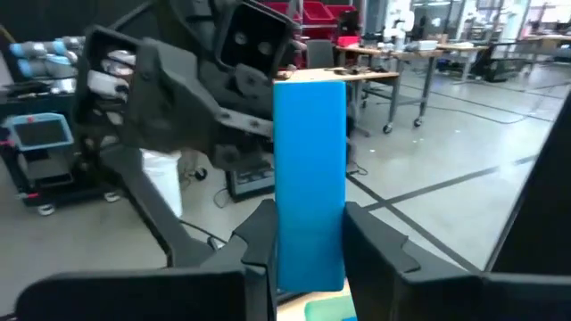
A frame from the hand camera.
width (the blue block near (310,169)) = 2.2 cm
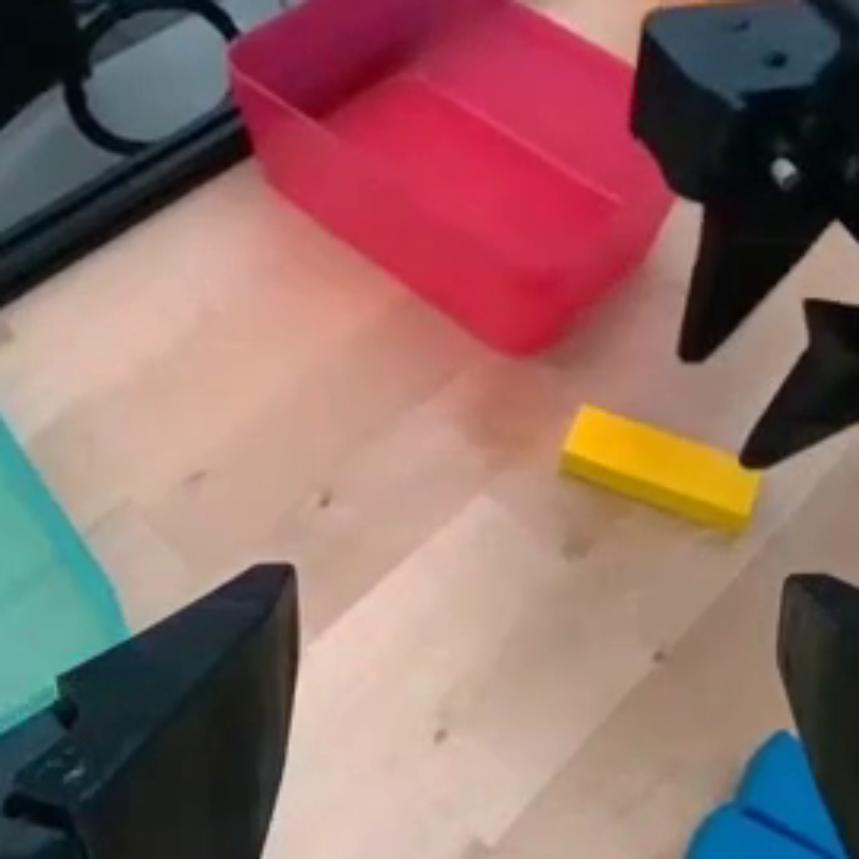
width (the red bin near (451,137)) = 19.4 cm
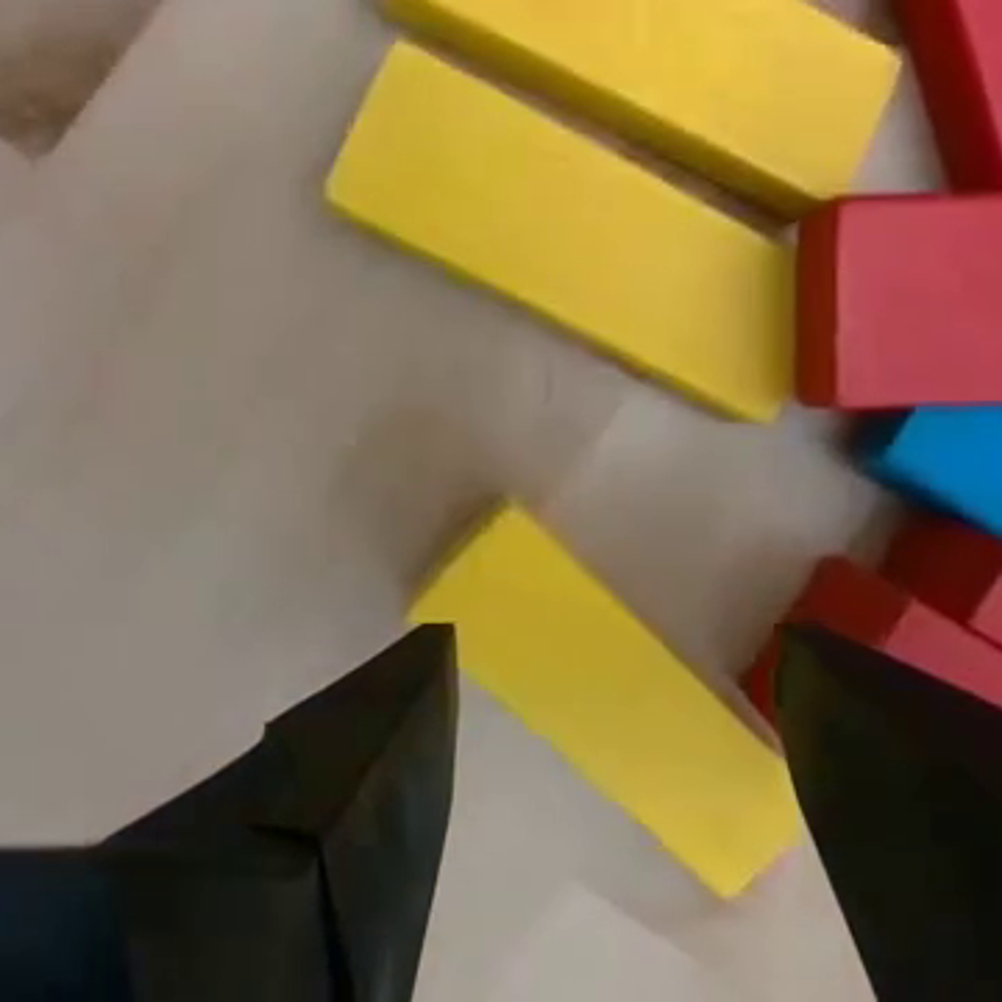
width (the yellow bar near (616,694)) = 2.4 cm
